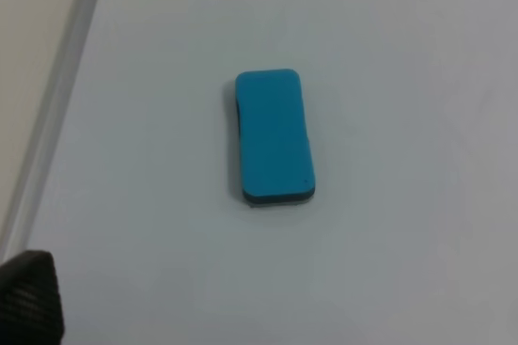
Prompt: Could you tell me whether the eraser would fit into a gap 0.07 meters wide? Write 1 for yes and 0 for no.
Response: 1

